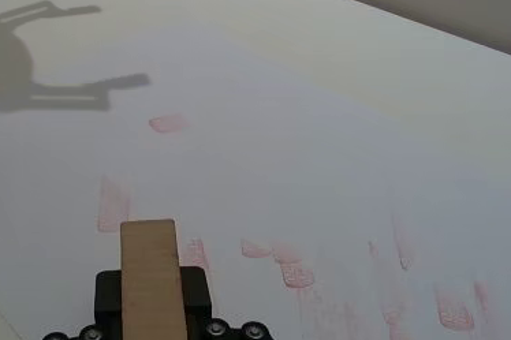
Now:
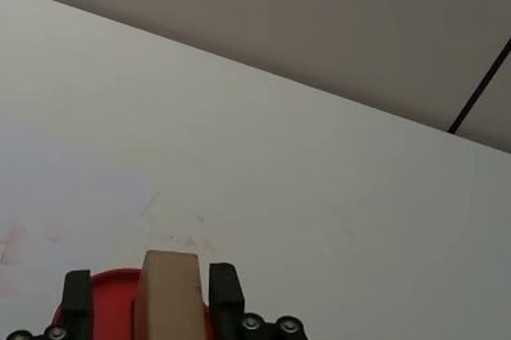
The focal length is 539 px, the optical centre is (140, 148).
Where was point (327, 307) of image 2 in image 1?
out of view
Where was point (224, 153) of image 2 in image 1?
out of view
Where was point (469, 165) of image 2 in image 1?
out of view
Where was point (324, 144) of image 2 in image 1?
out of view
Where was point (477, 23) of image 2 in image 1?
out of view
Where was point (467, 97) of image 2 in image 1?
out of view
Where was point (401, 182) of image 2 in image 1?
out of view
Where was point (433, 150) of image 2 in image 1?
out of view
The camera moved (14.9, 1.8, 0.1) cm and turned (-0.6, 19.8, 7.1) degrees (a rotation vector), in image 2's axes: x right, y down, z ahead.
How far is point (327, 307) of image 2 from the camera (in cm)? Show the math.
In image 1: out of view, so can't triangulate
Depth ≈ 23.9 cm
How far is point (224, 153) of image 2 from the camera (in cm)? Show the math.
In image 1: out of view, so can't triangulate
Depth ≈ 29.7 cm
